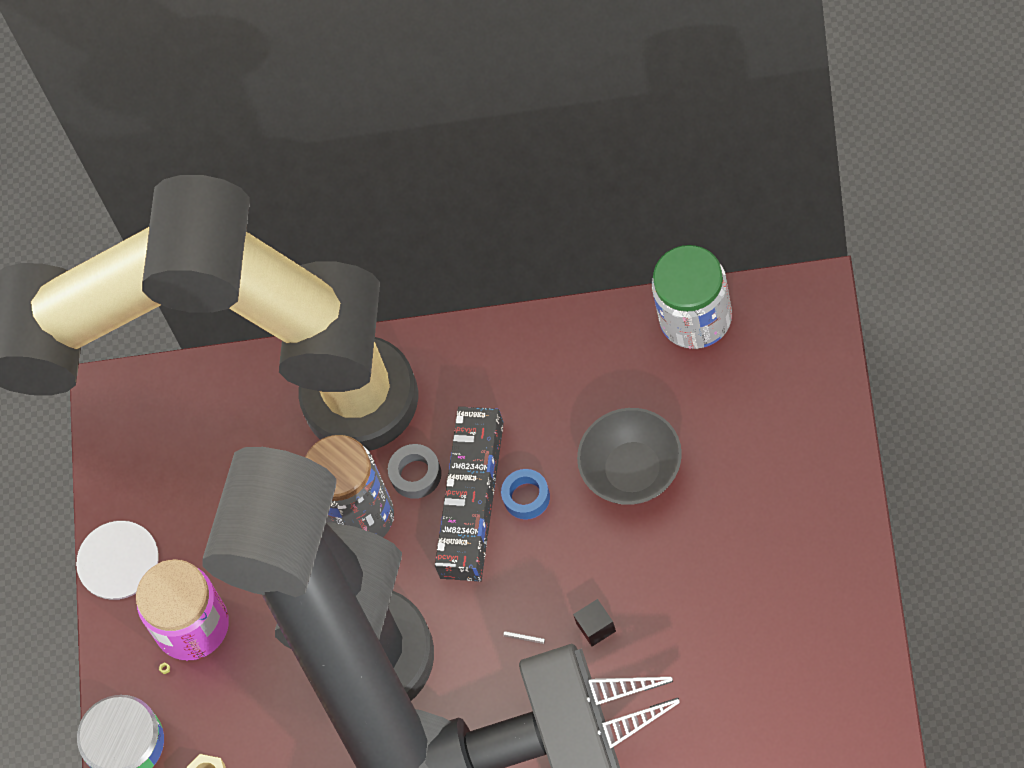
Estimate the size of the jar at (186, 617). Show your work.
Actual size ≈ 11.2 cm
Edge pixels: (154, 565), (208, 653)
Apparent size = sqrt((208 - 154)^2 + (653 - 565)^2) = 103 px
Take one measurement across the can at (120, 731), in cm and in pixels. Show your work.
Actual size ≈ 8.7 cm
Edge pixels: (78, 731), (162, 731)
Apparent size = 162 - 78 = 84 px
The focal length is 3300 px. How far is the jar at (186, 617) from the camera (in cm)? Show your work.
Depth = focal length * actual size / apparent size = 3300 * 11.2 / 103 = 358.8 cm
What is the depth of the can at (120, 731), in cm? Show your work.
Depth = focal length * actual size / apparent size = 3300 * 8.7 / 84 = 341.8 cm
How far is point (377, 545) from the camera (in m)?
3.214
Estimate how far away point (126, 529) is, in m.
3.496
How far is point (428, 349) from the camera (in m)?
3.540
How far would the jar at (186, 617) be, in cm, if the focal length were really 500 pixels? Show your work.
Depth = focal length * actual size / apparent size = 500 * 11.2 / 103 = 54.4 cm
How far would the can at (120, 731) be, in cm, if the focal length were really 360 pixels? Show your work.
Depth = focal length * actual size / apparent size = 360 * 8.7 / 84 = 37.3 cm
